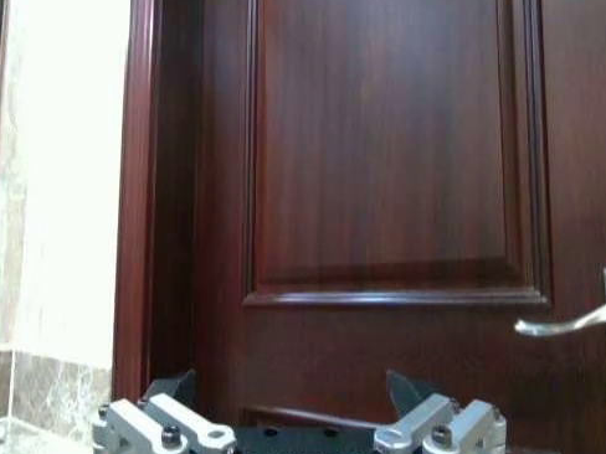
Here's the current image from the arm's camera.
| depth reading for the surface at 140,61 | 721 millimeters |
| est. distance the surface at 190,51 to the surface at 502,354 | 656 millimeters |
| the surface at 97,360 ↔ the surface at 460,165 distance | 648 millimeters |
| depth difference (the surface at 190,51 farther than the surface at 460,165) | 234 millimeters |
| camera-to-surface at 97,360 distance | 707 millimeters |
